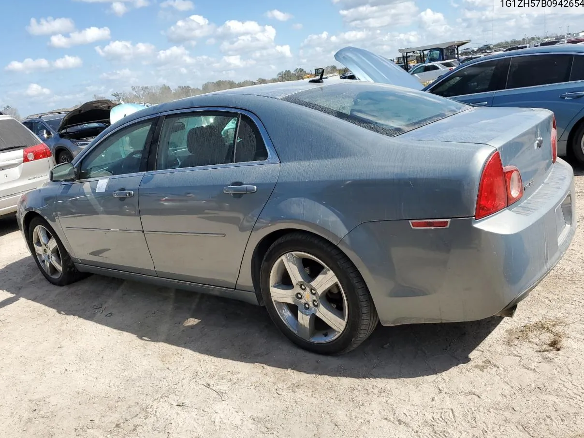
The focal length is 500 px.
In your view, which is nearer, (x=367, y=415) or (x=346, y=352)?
(x=367, y=415)

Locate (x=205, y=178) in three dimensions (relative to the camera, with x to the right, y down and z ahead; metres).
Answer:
(-0.55, -0.26, 3.23)

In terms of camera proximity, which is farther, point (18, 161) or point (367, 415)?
point (18, 161)

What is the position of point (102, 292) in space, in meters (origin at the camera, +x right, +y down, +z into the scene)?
(-1.74, 0.68, 4.65)

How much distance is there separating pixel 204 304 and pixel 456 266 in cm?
227

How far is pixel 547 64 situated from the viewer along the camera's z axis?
21.1ft

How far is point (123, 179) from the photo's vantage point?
150 inches

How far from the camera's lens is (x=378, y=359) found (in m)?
2.92

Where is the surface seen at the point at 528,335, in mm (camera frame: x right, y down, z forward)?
(1367, 673, 2904)

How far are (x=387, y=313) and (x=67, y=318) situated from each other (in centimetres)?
284

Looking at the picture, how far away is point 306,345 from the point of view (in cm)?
305

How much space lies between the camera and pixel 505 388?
8.13ft

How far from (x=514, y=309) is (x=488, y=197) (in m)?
0.67

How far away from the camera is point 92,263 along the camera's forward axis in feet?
14.5

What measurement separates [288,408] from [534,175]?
1819mm

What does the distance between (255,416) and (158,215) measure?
1.56 metres

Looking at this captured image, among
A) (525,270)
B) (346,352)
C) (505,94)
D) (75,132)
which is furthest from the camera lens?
(75,132)

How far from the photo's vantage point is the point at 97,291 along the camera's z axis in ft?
15.4

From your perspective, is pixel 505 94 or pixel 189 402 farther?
pixel 505 94

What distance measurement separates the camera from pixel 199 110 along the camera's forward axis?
344 cm

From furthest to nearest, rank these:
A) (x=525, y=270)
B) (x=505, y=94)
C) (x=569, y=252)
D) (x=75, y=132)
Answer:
1. (x=75, y=132)
2. (x=505, y=94)
3. (x=569, y=252)
4. (x=525, y=270)

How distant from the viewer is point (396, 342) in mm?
3074

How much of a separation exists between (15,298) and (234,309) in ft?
7.81
